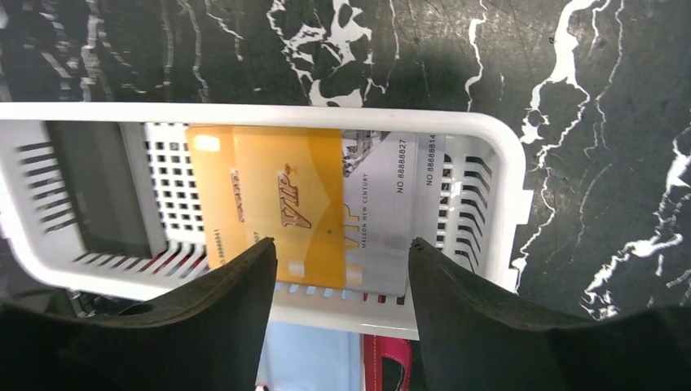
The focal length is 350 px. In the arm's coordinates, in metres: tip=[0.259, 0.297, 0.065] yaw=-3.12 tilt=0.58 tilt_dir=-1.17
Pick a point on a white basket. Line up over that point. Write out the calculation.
White basket: at (471, 169)
Going straight down, the gripper lands at: (354, 221)
Error right in the picture ≈ 0.055 m
Error up in the picture ≈ 0.024 m
Picture right, in the arm's axes = (cos(yaw), sin(yaw)) = (cos(-3.12), sin(-3.12)) = (-1.000, -0.022)
Picture up, in the arm's axes = (-sin(yaw), cos(yaw)) = (0.022, -1.000)
Move = error right * picture right + error up * picture up = 0.055 * (-1.000, -0.022) + 0.024 * (0.022, -1.000) = (-0.054, -0.025) m
Target = tip + move = (0.259, 0.297) + (-0.054, -0.025) = (0.205, 0.272) m
Length of the move = sqrt((-0.054)^2 + (-0.025)^2) = 0.060 m
Lined up before the move (within 0.02 m)? 0.060 >= 0.02, so no
